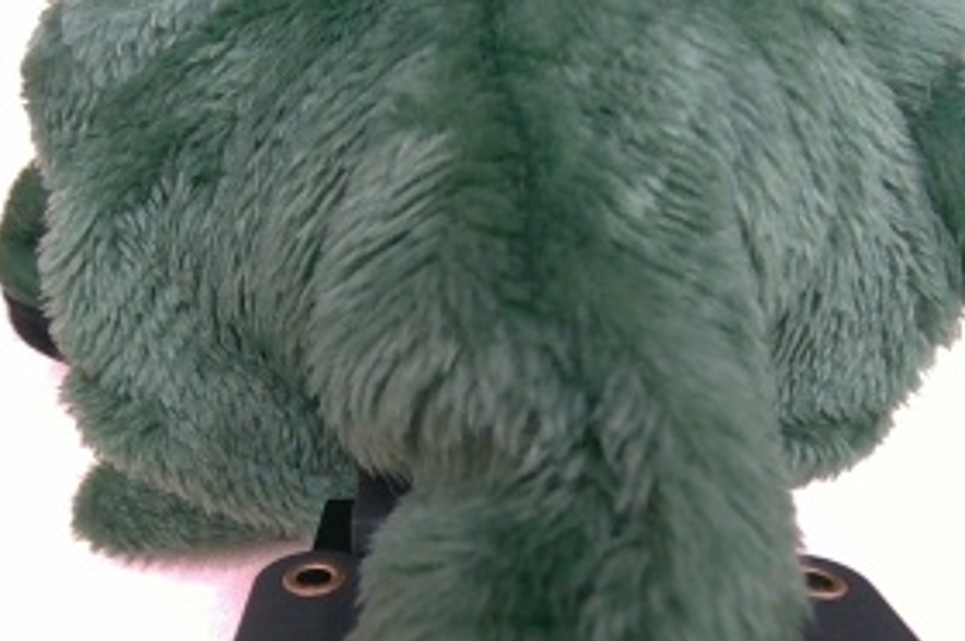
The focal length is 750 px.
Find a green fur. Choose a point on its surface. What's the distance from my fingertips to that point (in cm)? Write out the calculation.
Where the fingertips would meet: at (515, 463), depth ≈ 11.4 cm
Green fur: at (549, 429), depth ≈ 6.6 cm
Forward = object depth - fingertip depth = 6.6 - 11.4 = -4.8 cm
Right of the fingertips ≈ -0.1 cm
Down from the fingertips ≈ -0.6 cm
Straight-line distance = √(forward² + right² + down²) = √((-4.8)² + (-0.1)² + (-0.6)²) = 4.8 cm
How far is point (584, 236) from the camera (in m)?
0.070
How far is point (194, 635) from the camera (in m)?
0.127
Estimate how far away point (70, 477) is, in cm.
14.2
